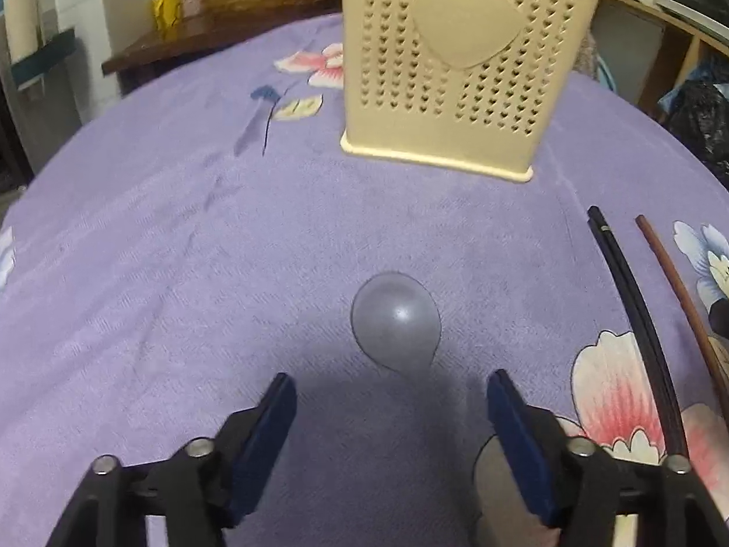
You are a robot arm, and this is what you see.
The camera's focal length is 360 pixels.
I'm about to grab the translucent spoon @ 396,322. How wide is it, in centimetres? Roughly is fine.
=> 4 cm.
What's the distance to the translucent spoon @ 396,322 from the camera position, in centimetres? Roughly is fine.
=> 15 cm.
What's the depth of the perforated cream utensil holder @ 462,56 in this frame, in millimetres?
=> 161 mm.
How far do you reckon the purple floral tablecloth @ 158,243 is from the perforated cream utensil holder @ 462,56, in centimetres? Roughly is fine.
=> 19 cm.
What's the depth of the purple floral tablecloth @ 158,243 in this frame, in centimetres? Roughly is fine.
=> 16 cm.
